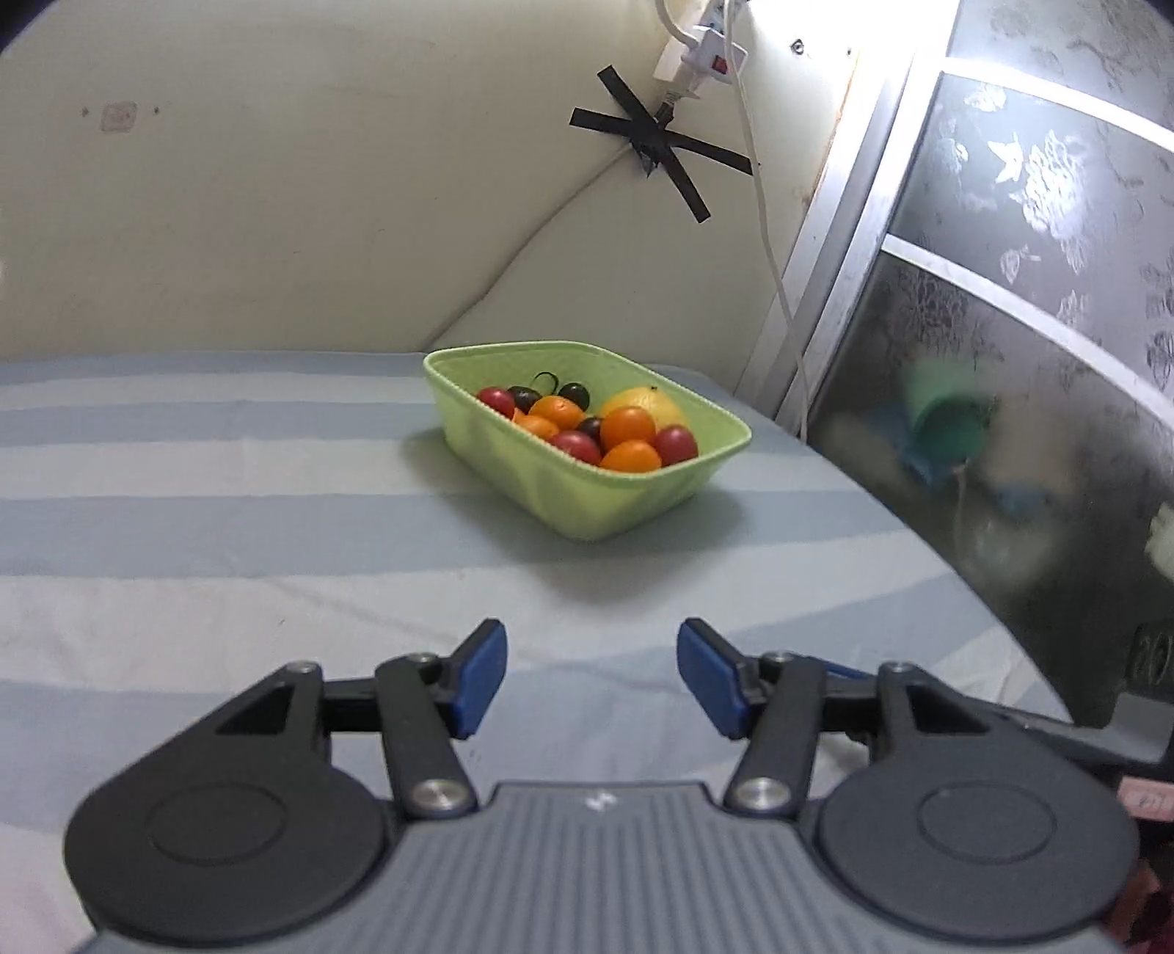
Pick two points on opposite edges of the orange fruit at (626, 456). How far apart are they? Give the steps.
Actual size: about 2.7 cm
Opposite edges: (603, 456), (658, 456)
Apparent size = 658 - 603 = 55 px
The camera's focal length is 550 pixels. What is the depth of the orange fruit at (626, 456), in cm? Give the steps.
Distance = focal length * actual size / apparent size = 550 * 2.7 / 55 = 27.0 cm
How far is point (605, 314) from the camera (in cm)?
55.8
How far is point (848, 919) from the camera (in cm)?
3.8
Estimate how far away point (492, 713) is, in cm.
18.7
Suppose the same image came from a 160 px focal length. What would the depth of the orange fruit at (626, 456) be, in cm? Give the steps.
Distance = focal length * actual size / apparent size = 160 * 2.7 / 55 = 7.9 cm
